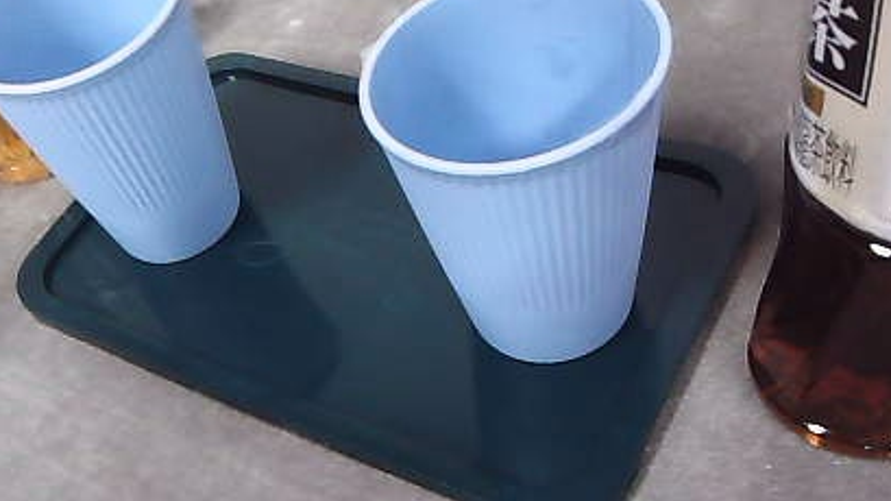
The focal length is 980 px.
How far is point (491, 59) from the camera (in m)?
0.309
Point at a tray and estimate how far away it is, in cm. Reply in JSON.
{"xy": [323, 323], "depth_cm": 36.6}
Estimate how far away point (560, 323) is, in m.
0.309
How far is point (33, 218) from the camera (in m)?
0.450
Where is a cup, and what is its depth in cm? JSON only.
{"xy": [513, 88], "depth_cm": 31.5}
